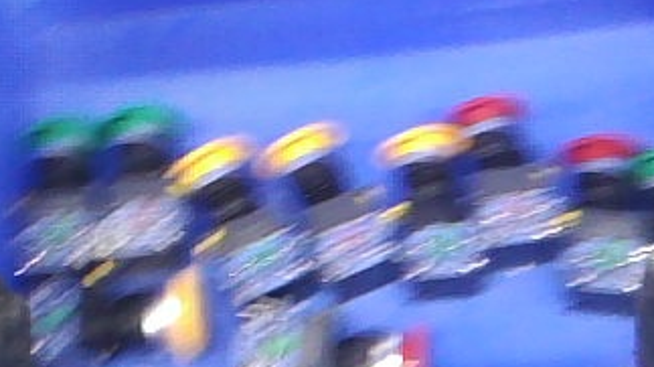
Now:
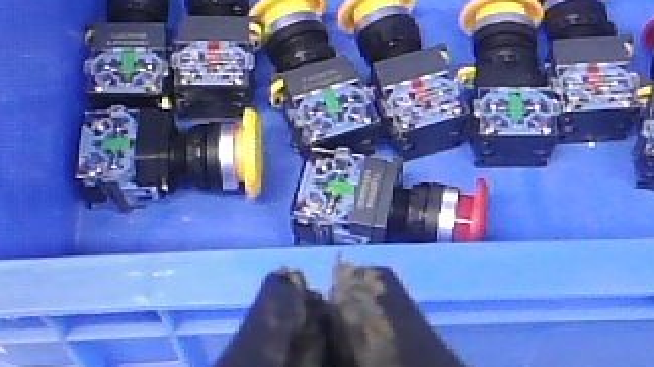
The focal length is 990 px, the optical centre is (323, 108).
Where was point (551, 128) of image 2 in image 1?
[478, 262]
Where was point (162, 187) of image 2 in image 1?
[106, 356]
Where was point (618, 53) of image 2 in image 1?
[537, 182]
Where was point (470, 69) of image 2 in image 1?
[399, 207]
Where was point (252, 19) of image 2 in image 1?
[179, 174]
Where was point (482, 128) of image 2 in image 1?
[413, 270]
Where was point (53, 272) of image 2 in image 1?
out of view
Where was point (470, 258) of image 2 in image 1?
out of view
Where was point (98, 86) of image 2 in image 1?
[29, 261]
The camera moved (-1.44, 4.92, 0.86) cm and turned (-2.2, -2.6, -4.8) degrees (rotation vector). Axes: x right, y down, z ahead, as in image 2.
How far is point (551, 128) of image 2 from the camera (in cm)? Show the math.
In image 1: (478, 262)
Lens distortion: small
Without the rotation = (478, 262) rotated by (2.2, 2.6, 4.8) degrees = (511, 239)
Disparity in y = 239 - 128 = 111 px
Pixels from centre = 239 - 108 = 131 px
Depth = (focal length * move down - pixels from centre * move ahead) / disparity = (990 * 4.92 - 131 * 0.86) / 111 = (4870.8 - 112.66) / 111 = 4758.14 / 111 = 42.9 cm
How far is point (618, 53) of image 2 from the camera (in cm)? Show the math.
In image 1: (537, 182)
Lens distortion: small
Without the rotation = (537, 182) rotated by (2.2, 2.6, 4.8) degrees = (578, 164)
Disparity in y = 164 - 53 = 111 px
Pixels from centre = 164 - 108 = 56 px
Depth = (focal length * move down - pixels from centre * move ahead) / disparity = (990 * 4.92 - 56 * 0.86) / 111 = (4870.8 - 48.16) / 111 = 4822.64 / 111 = 43.4 cm
